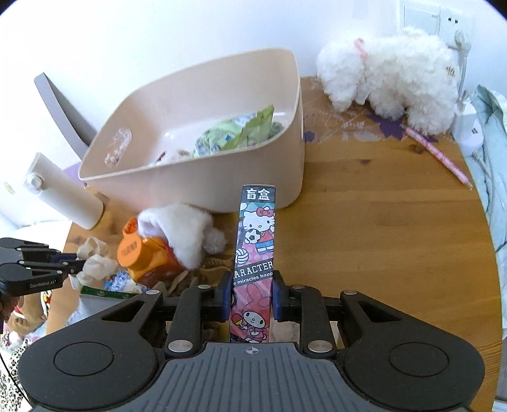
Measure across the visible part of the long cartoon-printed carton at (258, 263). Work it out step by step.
Physical size ≈ 2.2 cm
Edges: (235, 262), (272, 265)
Apparent size = √((272 − 235)² + (265 − 262)²) = 37 px
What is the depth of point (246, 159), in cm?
14.3
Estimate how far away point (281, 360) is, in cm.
4.9
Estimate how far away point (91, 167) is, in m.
0.223
